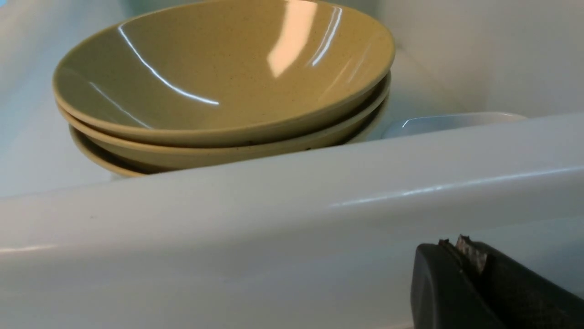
**Question:** distance from the spot at pixel 202,84 to the spot at pixel 158,241? (Unit: cm) Roughly is fine. Reply in plain English.
**Answer:** My estimate is 24 cm.

**Question:** distance from the spot at pixel 125,34 to the spot at pixel 330,32? (Unit: cm) Roughly is fine. Reply in plain English.
**Answer:** My estimate is 17 cm.

**Question:** distance from the spot at pixel 209,89 to the spot at pixel 130,90? (Unit: cm) Roughly is fine. Reply in plain English.
**Answer:** My estimate is 6 cm.

**Question:** Quick one: depth of the spot at pixel 227,150? (Unit: cm) Roughly is fine. Reply in plain English.
**Answer:** 21 cm.

